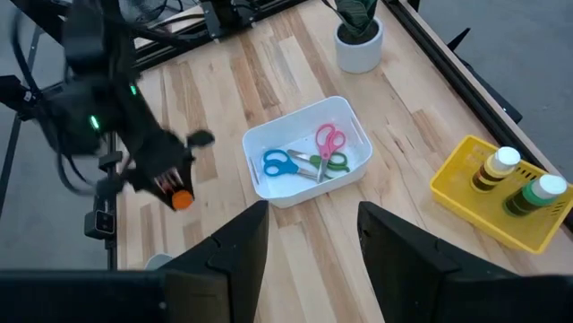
Tapping the yellow paint bottle seen at <500, 164> on its right edge sends it which way, toward the centre or away from the centre of the image?

Toward the centre

To push the yellow paint bottle seen at <500, 164> off the nearer of the photo's left and right edges, which side of it do I poke, right or left?

Left

